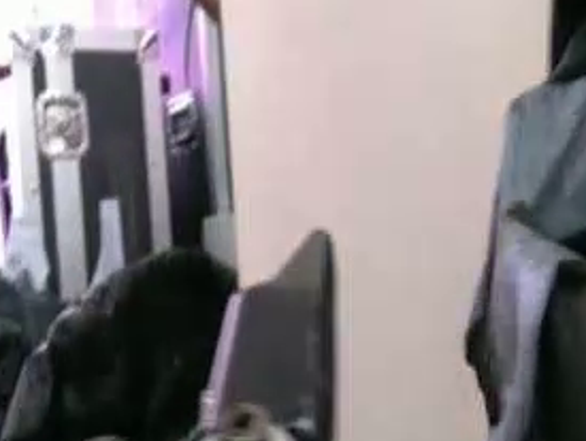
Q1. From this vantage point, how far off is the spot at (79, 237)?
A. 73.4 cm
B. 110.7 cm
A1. B.

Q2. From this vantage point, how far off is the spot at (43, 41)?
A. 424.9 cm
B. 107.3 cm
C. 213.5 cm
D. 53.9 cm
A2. B.

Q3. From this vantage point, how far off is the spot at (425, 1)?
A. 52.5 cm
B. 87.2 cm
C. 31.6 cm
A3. A.

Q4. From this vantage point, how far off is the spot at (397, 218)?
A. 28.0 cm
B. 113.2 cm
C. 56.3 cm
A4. C.

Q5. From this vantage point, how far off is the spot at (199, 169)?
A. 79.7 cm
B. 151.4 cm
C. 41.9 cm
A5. B.

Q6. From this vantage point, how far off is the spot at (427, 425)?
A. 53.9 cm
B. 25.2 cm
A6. A.

